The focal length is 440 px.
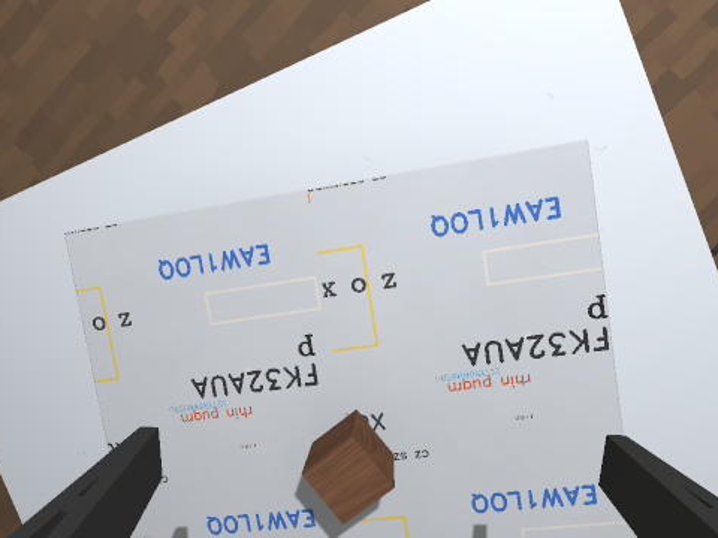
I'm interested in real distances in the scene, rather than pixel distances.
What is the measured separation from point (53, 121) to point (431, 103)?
0.231 metres

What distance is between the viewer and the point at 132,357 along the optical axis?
0.189 metres

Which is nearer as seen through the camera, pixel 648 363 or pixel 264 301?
pixel 264 301

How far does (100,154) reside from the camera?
26.5 cm

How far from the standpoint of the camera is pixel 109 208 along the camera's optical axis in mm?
268

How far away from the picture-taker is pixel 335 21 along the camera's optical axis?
9.87 inches

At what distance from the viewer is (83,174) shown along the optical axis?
267 mm

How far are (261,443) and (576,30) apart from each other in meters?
0.264

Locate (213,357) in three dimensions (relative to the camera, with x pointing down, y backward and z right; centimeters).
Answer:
(3.8, -18.7, -6.3)

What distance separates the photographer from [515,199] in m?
0.174

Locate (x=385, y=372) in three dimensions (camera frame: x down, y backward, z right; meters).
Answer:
(0.043, -0.183, 0.010)

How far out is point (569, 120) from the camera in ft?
0.813

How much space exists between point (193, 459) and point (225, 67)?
0.213 m

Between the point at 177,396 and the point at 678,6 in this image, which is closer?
the point at 177,396

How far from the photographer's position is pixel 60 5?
25.9cm

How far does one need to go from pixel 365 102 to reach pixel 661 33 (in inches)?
6.25
